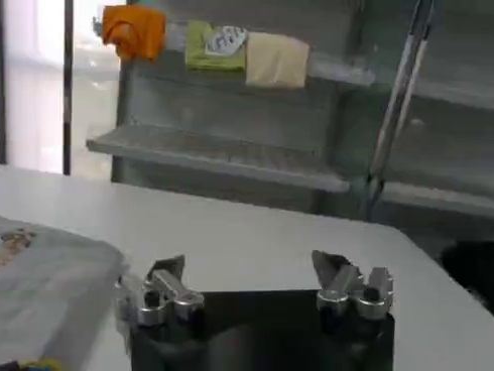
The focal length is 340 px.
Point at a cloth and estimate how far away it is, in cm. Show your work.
Location: (132, 22)
Endpoints: (102, 32), (163, 32)
Size in pixels = 163 − 102 = 61 px
True size ≈ 19.1 cm
Distance from the camera = focal length × true size / size in pixels = 340 × 19.1 / 61 = 106.5 cm
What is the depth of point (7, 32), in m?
1.584
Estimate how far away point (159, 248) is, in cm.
40.9
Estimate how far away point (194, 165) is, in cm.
112.2
